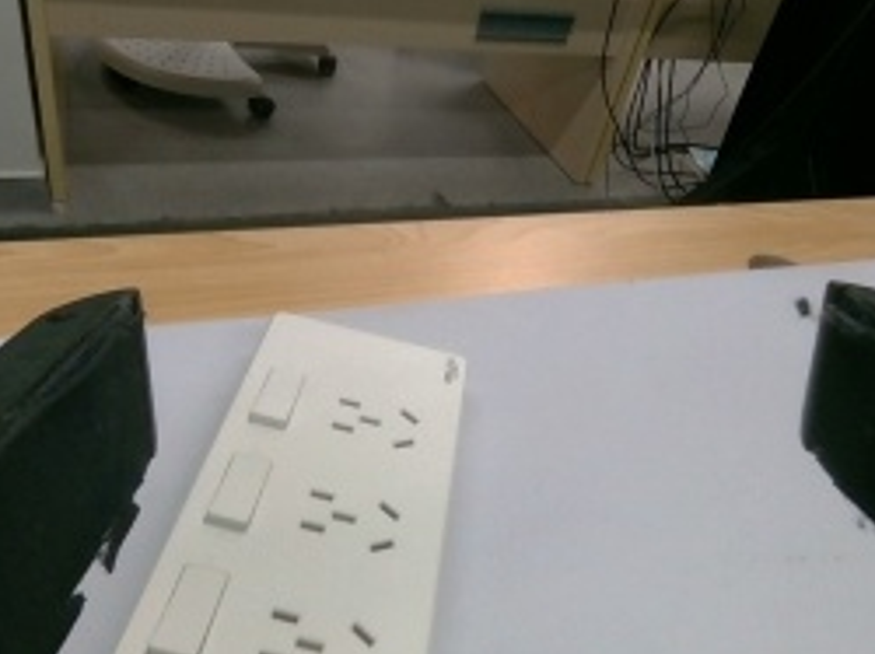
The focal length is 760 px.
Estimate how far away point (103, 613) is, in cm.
23.7
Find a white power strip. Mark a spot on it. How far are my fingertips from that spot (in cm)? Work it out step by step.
Where the fingertips would meet: at (460, 326), depth ~ 11.4 cm
White power strip: at (288, 596), depth ~ 22.7 cm
Forward = object depth - fingertip depth = 22.7 - 11.4 = 11.3 cm
Right of the fingertips ~ -4.2 cm
Down from the fingertips ~ 8.8 cm
Distance = sqrt(forward**2 + right**2 + down**2) = sqrt(11.3**2 + (-4.2)**2 + 8.8**2) = 14.9 cm
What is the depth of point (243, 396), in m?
0.285
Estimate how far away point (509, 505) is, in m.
0.298
